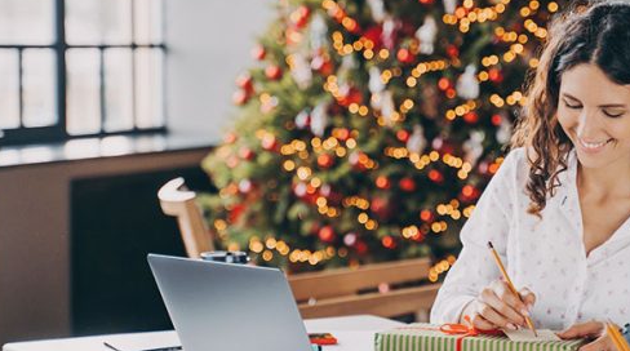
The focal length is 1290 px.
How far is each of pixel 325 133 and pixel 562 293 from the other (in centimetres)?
244

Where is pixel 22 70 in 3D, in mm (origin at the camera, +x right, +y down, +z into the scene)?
(-1273, -458, 5633)

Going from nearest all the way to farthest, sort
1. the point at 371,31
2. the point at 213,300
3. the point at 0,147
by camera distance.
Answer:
1. the point at 213,300
2. the point at 371,31
3. the point at 0,147

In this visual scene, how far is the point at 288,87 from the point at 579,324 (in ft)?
9.17

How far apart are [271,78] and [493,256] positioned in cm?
278

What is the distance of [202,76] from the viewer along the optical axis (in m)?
6.27

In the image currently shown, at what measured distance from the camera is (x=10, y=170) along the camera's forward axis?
5.01m

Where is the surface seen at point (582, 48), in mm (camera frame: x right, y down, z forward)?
(454, -216, 2180)

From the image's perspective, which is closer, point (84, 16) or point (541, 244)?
point (541, 244)

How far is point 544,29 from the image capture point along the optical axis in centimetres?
450

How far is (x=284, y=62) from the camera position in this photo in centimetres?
483

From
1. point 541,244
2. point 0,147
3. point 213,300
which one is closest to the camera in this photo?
point 213,300

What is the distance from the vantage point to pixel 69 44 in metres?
5.84

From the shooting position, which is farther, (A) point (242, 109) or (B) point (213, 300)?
(A) point (242, 109)

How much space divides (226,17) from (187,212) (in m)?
3.52

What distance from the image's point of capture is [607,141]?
215 cm

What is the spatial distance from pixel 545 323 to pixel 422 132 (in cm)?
226

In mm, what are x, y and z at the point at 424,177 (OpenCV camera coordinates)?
(380, 7, 4479)

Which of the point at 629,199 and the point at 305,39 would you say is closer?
the point at 629,199

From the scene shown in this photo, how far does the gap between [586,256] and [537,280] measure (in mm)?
100

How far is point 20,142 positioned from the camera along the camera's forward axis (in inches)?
220

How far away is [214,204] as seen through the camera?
4.99 meters

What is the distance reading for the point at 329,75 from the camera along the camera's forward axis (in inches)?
183
